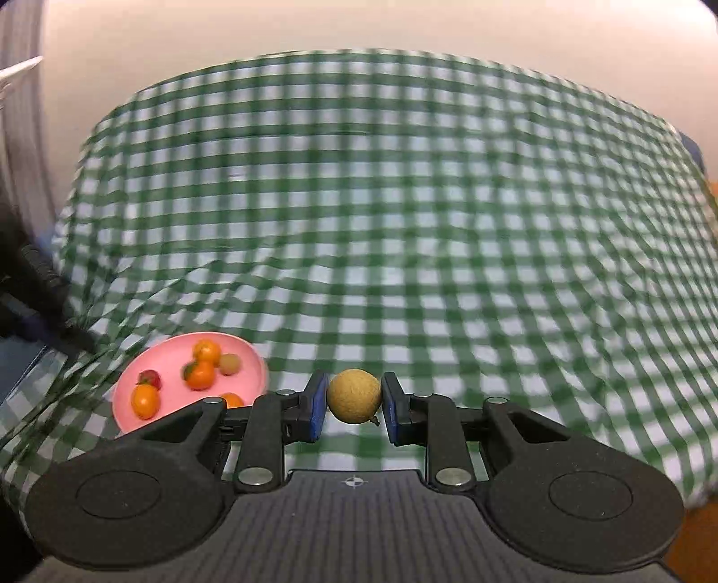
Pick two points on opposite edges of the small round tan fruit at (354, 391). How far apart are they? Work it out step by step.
Real span ≈ 2.2 cm
Opposite edges: (354, 368), (354, 424)
Apparent span = 424 − 368 = 56 px
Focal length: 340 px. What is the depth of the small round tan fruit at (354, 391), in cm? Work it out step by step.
Depth = focal length × real span / apparent span = 340 × 2.2 / 56 = 13.4 cm
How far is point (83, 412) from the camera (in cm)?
30.5
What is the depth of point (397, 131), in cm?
62.0
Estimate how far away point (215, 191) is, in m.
0.61
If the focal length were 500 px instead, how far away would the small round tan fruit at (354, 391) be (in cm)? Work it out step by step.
Depth = focal length × real span / apparent span = 500 × 2.2 / 56 = 19.6 cm
